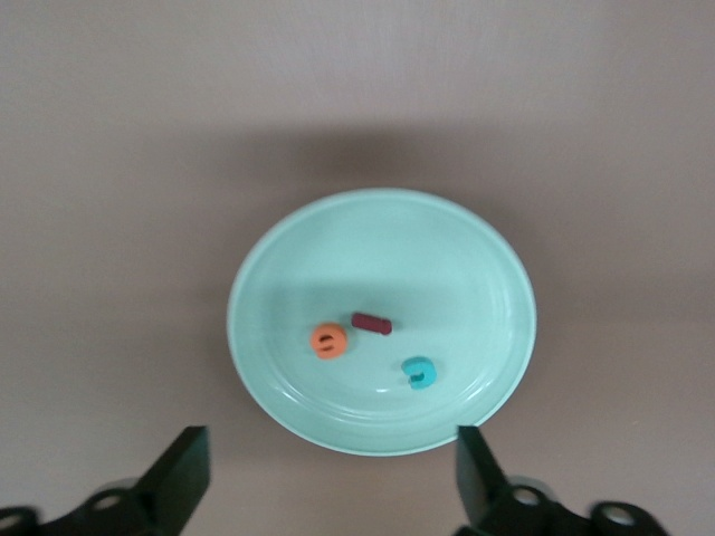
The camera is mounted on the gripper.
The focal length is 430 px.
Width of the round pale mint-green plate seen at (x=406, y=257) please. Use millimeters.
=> Best guess: 197 millimeters.
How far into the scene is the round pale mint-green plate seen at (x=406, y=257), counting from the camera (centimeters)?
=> Around 28 centimeters.
